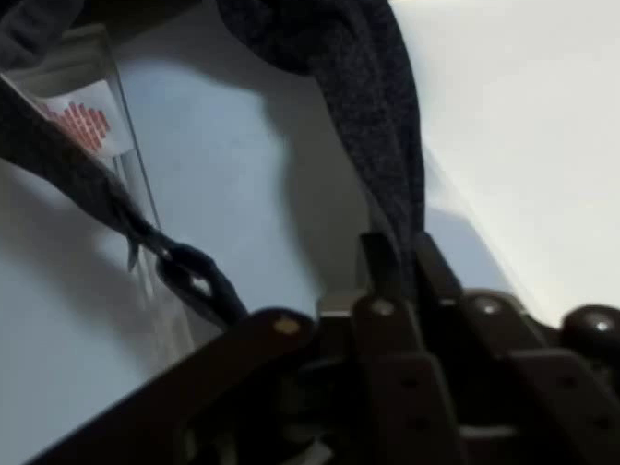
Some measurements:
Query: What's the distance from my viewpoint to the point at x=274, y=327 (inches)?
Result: Approximately 4.7 in.
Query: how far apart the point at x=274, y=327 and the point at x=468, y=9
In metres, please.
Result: Approximately 0.244 m.
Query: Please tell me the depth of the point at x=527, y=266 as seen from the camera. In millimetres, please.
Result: Approximately 232 mm.
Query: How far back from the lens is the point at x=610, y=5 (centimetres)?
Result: Approximately 31.4 cm.
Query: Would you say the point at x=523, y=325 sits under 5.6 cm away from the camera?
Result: No.
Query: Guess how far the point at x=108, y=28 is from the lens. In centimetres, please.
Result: Approximately 29.3 cm.
